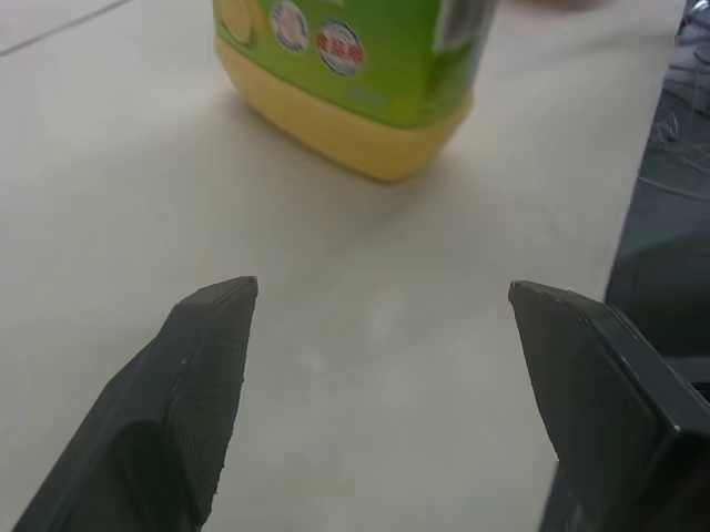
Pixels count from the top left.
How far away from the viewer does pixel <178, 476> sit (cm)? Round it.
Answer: It's 6 cm away.
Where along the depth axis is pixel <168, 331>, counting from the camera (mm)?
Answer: Depth: 69 mm.
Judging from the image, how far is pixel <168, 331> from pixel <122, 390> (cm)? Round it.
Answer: Estimated: 1 cm.
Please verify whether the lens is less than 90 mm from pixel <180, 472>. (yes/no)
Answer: yes
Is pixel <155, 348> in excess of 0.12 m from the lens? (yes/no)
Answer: no
